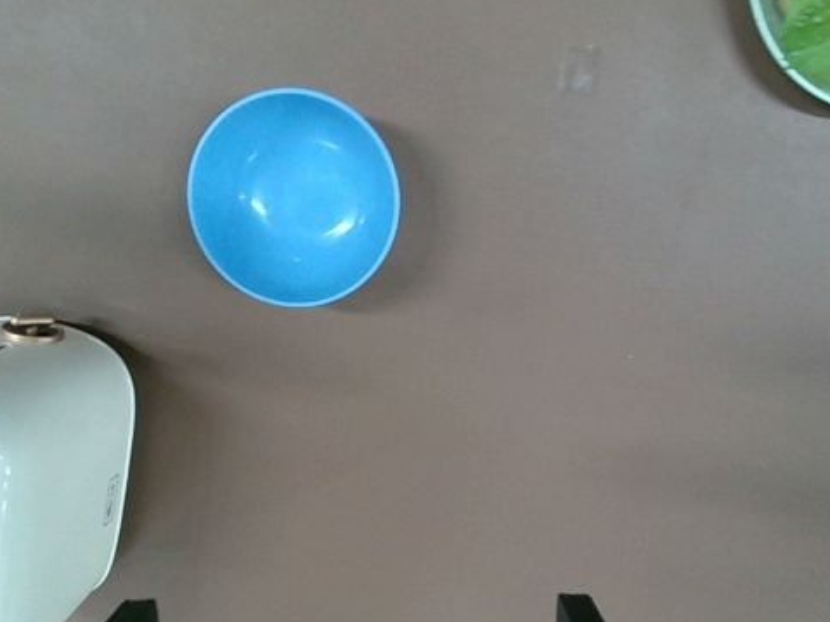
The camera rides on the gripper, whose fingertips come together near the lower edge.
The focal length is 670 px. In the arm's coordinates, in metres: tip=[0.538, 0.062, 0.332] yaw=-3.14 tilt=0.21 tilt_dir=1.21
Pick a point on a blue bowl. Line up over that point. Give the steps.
Blue bowl: pixel (291, 184)
Where the gripper would land: (424, 309)
Offset right in the image: about -0.091 m
Offset up in the image: about 0.090 m
Image right, in the arm's axes = (cos(yaw), sin(yaw)) = (cos(-3.14), sin(-3.14)) = (-1.000, -0.002)
Image up, in the arm's axes = (-sin(yaw), cos(yaw)) = (0.002, -1.000)
Move = offset right * image right + offset up * image up = -0.091 * (-1.000, -0.002) + 0.090 * (0.002, -1.000) = (0.091, -0.090) m
Target = tip + move = (0.538, 0.062) + (0.091, -0.090) = (0.629, -0.028) m
Length of the move = sqrt(0.091^2 + (-0.090)^2) = 0.128 m
Lined up already (within 0.02 m)? 0.128 >= 0.02, so no
